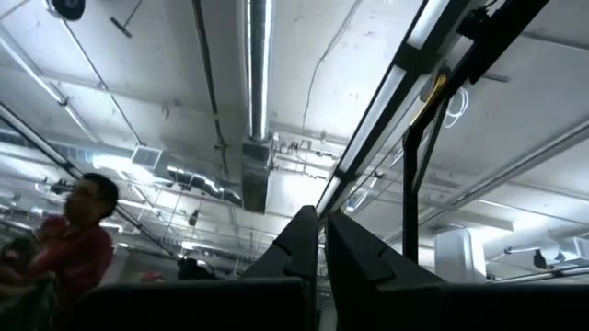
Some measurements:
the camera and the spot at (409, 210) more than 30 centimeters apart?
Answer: Yes.
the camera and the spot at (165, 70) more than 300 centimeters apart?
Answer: No.
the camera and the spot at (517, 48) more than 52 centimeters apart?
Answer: Yes.
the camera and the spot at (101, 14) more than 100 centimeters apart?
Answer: Yes.
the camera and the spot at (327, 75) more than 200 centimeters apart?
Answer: No.
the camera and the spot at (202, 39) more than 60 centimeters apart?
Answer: Yes.
